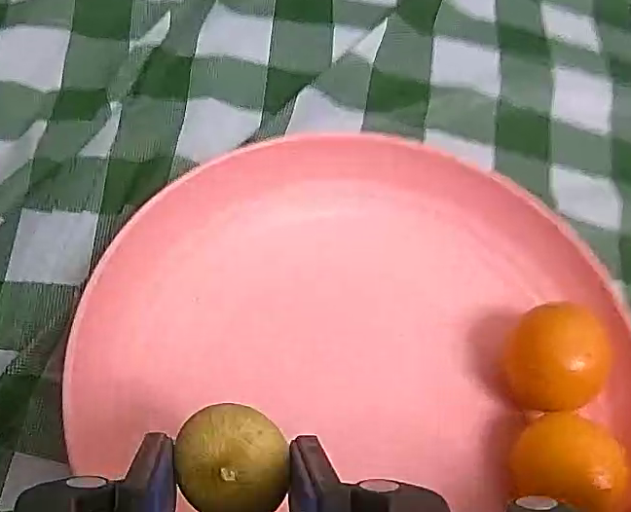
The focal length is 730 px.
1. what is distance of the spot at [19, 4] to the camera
Roughly 299 millimeters.
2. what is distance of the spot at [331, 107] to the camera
Roughly 304 millimeters.
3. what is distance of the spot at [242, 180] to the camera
Roughly 254 millimeters.
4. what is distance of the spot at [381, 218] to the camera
Roughly 269 millimeters.
